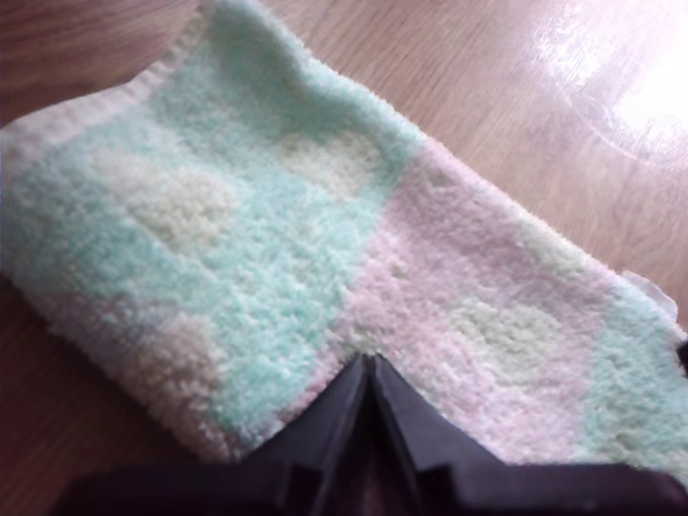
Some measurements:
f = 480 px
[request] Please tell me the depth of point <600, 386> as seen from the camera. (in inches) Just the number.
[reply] 5.7
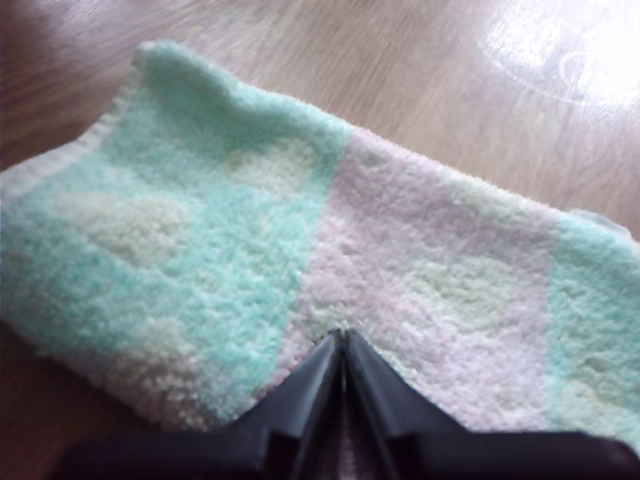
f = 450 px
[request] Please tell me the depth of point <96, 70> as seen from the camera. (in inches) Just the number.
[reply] 7.5
